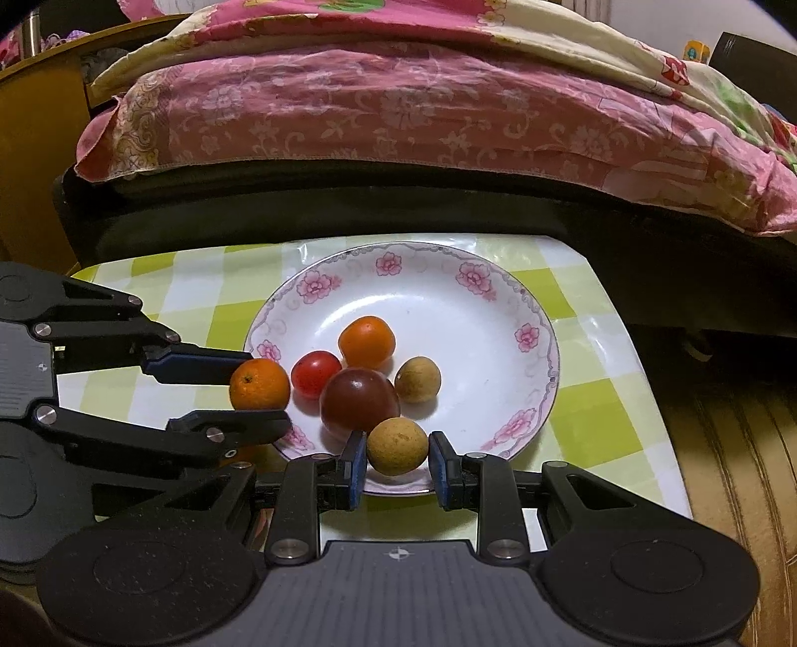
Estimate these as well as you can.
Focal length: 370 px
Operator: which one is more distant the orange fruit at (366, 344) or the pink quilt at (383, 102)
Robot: The pink quilt.
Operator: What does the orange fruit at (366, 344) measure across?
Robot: Approx. 3.1cm.
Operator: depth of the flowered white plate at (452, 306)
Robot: Approx. 25.6cm.
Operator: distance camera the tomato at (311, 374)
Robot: Approx. 19.9cm.
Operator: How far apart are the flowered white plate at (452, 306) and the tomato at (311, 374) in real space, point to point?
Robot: Approx. 11.1cm.
